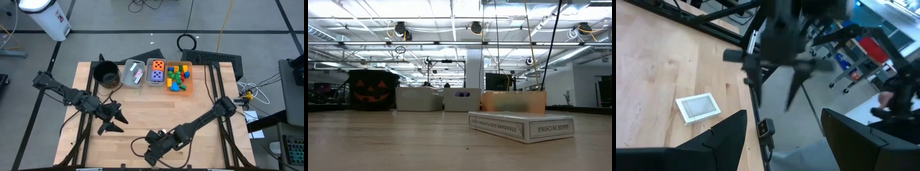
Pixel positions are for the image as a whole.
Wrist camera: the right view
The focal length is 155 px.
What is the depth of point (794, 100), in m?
2.330
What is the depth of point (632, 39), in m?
0.413
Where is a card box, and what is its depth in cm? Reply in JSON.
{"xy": [698, 108], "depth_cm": 37.8}
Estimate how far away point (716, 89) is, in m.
0.471
